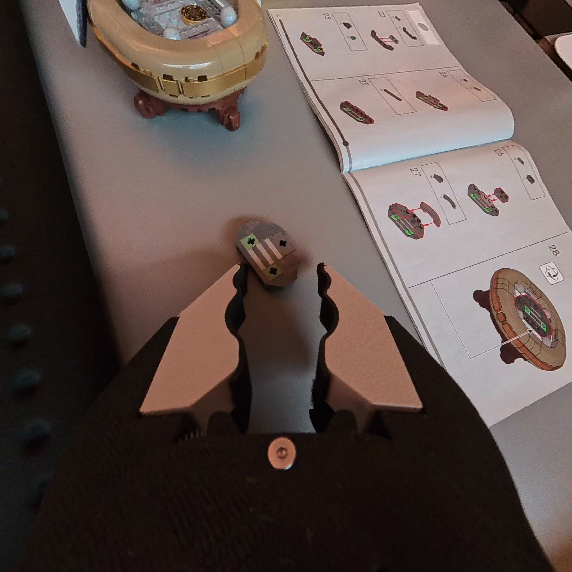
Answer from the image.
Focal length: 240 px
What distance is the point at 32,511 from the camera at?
Depth: 93 millimeters.
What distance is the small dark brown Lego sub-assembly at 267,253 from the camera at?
Depth: 149 millimeters.
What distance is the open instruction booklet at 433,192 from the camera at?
Depth: 193 millimeters.
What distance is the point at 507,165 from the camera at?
Depth: 210 millimeters.
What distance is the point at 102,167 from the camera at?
Depth: 162 millimeters.
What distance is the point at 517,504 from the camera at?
Depth: 46 millimeters.
